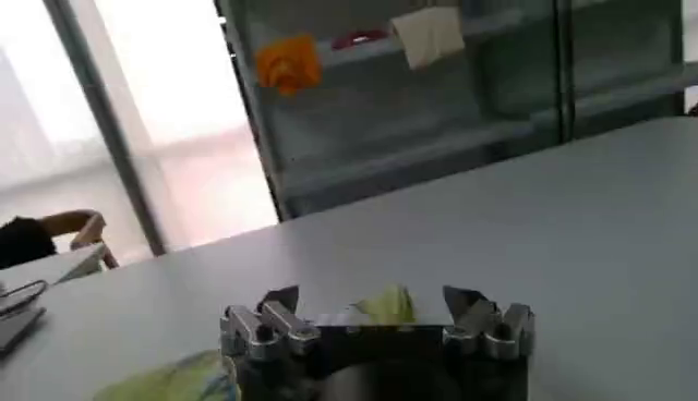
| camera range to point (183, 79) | 1.54 m |
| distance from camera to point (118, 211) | 1.69 m |
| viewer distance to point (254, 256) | 0.52 m |
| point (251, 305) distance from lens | 0.39 m |
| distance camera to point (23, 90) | 1.50 m |
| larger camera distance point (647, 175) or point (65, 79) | Point (65, 79) |
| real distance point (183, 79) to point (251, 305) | 1.45 m |
